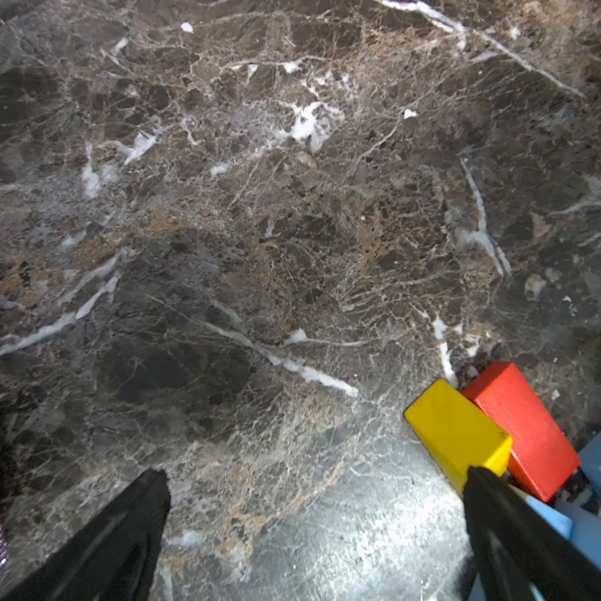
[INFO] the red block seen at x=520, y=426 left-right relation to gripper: right
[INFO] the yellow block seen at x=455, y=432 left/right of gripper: right
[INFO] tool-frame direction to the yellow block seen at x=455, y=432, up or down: down
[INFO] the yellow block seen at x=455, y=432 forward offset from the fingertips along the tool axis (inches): 2.1
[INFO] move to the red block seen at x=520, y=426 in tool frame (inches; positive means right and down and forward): 4.2, 1.8, 2.4
